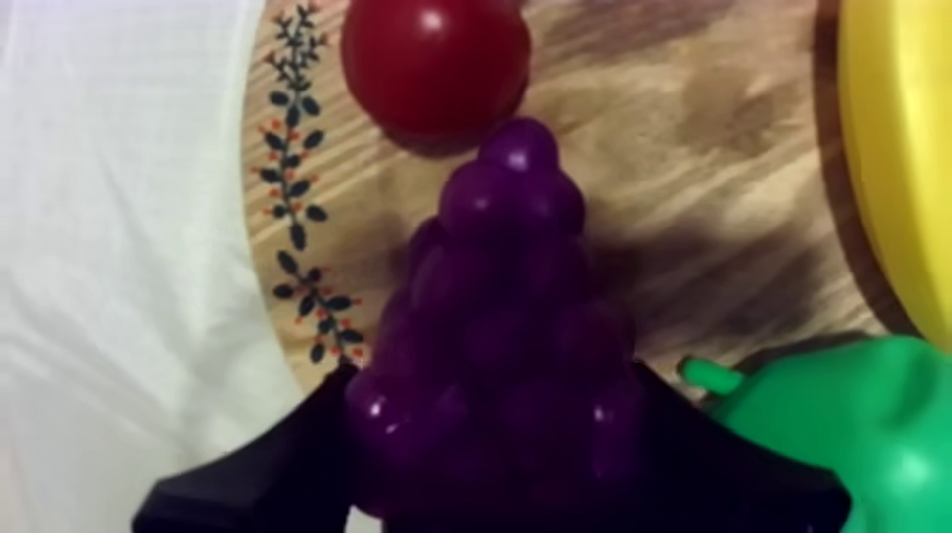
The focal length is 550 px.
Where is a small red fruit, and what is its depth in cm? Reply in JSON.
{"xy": [437, 65], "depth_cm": 12.3}
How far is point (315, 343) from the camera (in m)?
0.184
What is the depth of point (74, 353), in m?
0.241
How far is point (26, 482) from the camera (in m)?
0.292
